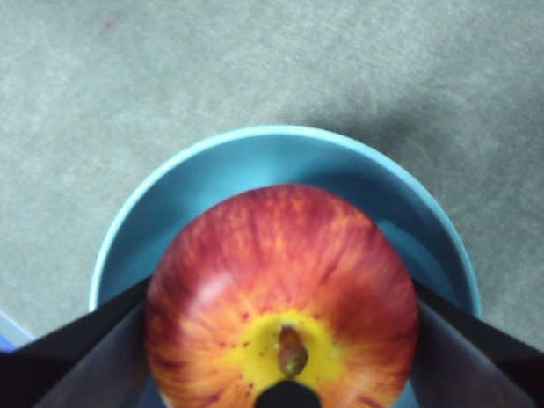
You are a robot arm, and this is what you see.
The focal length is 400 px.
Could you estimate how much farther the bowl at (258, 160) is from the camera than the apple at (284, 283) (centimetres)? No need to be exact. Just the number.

6

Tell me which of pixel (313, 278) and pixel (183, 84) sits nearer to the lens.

pixel (313, 278)

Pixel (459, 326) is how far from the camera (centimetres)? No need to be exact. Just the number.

9

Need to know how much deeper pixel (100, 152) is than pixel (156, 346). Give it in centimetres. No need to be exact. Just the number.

10

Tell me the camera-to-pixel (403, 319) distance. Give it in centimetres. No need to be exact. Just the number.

9

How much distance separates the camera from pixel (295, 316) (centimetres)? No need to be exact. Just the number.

9

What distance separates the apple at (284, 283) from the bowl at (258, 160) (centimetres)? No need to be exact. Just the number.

7

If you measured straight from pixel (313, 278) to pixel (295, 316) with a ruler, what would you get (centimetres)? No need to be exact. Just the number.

1

